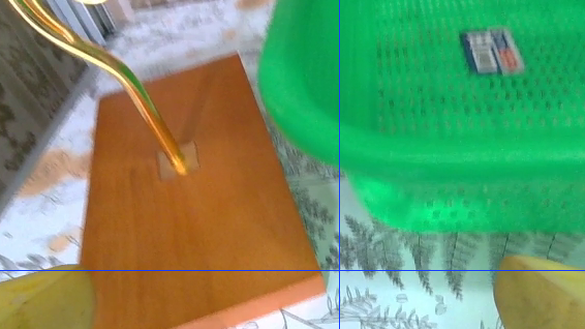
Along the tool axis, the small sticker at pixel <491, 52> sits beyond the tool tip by 21.7 centimetres.
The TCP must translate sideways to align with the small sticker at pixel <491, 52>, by 14.6 centimetres to the right.
